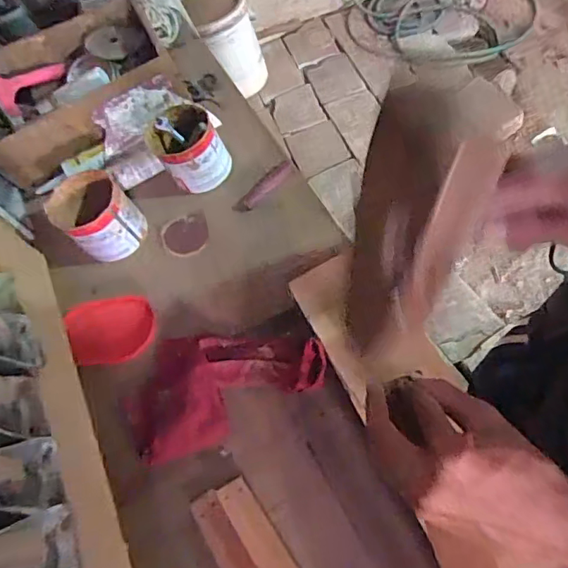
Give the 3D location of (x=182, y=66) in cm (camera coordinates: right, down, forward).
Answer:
(-18.8, -41.6, 96.9)

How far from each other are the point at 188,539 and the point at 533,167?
570 mm

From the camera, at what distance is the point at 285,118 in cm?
197.3

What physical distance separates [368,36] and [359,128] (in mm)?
518

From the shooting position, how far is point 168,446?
68.8cm

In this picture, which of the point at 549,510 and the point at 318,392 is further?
the point at 318,392

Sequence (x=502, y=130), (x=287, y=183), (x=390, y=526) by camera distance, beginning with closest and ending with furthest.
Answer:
(x=390, y=526)
(x=287, y=183)
(x=502, y=130)

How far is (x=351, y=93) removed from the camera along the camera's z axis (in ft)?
6.422

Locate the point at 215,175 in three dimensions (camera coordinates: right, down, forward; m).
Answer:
(-0.110, -0.186, 0.864)

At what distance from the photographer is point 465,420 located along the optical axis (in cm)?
32.9

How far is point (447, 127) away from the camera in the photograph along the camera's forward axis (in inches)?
71.70

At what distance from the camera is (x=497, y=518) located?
291 mm

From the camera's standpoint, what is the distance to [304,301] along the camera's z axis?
26.77 inches

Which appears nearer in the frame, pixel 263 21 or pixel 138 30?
pixel 138 30

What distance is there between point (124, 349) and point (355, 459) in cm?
37.6

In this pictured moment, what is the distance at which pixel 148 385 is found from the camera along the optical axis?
72.8cm

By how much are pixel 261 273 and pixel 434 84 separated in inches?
59.06

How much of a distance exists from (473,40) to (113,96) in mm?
1738

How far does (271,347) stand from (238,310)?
8.8 cm

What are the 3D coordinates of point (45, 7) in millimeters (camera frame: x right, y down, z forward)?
(-449, -531, 997)

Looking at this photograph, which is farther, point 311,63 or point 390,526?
point 311,63

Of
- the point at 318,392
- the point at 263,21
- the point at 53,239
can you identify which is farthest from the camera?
the point at 263,21

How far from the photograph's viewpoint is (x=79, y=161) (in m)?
0.915
